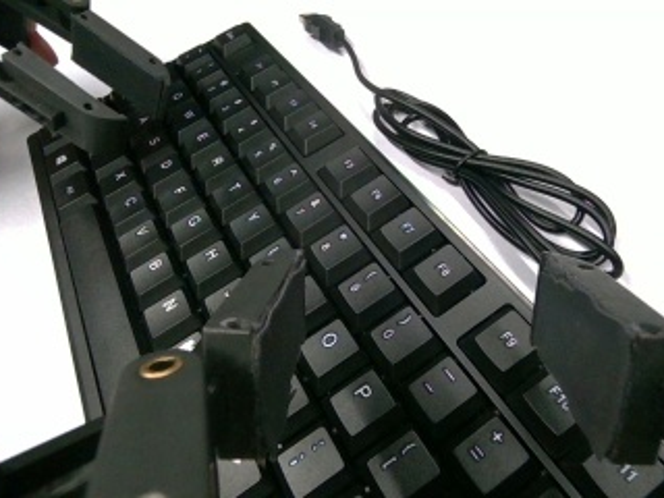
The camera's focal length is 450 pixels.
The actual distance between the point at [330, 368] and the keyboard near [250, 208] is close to 7.1 cm.
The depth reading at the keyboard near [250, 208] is 17.0 cm.
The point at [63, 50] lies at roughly 31.4 cm from the camera.
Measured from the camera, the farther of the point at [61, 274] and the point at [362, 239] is the point at [61, 274].
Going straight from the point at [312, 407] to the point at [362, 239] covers 5.6 cm.
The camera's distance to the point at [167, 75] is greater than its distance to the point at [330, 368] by 6.5 cm.
